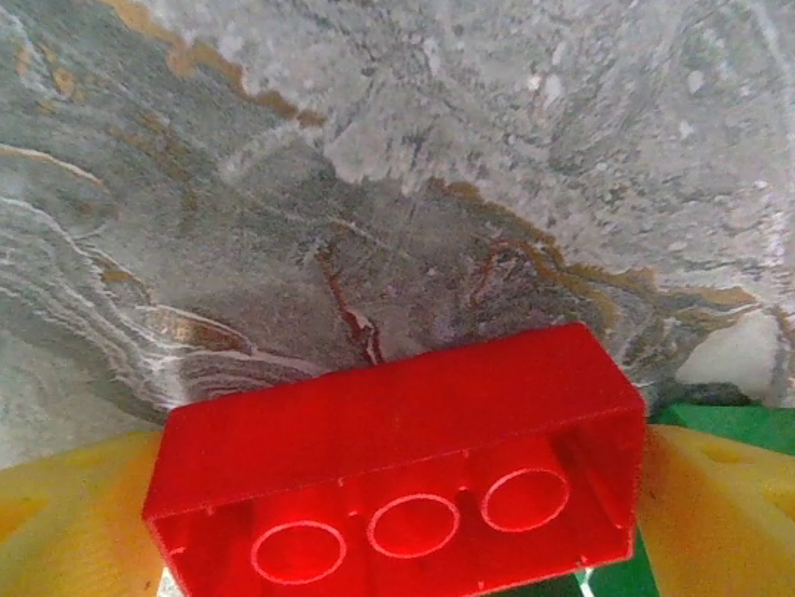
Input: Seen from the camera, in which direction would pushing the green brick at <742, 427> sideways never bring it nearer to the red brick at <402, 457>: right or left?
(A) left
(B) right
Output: (B) right
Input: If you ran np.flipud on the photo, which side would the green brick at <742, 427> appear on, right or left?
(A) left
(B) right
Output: (B) right
